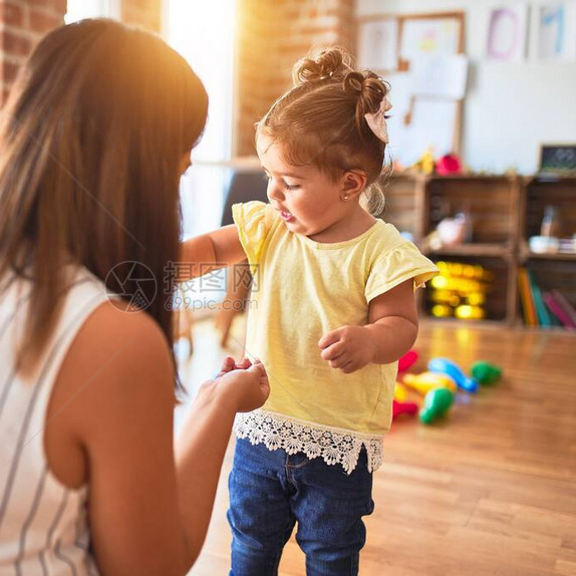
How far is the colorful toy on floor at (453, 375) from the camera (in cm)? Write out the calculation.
Opposite edges: (429, 360), (478, 388)
True size: about 19.9 cm
Apparent size = sqrt((478 - 429)^2 + (388 - 360)^2) = 56 px
Focal length: about 740 px
Depth = focal length * true size / apparent size = 740 * 19.9 / 56 = 263.0 cm
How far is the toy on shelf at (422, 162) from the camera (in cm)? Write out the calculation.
Opposite edges: (431, 148), (413, 170)
True size: about 16.3 cm
Apparent size = sqrt((431 - 413)^2 + (170 - 148)^2) = 28 px
Depth = focal length * true size / apparent size = 740 * 16.3 / 28 = 430.8 cm
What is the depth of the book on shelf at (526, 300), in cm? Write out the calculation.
Opposite edges: (520, 267), (532, 327)
True size: about 34.4 cm
Apparent size = sqrt((532 - 520)^2 + (327 - 267)^2) = 61 px
Depth = focal length * true size / apparent size = 740 * 34.4 / 61 = 417.3 cm
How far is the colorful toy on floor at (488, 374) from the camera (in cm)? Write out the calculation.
Opposite edges: (469, 373), (502, 373)
True size: about 11.9 cm
Apparent size = 502 - 469 = 33 px
Depth = focal length * true size / apparent size = 740 * 11.9 / 33 = 266.8 cm
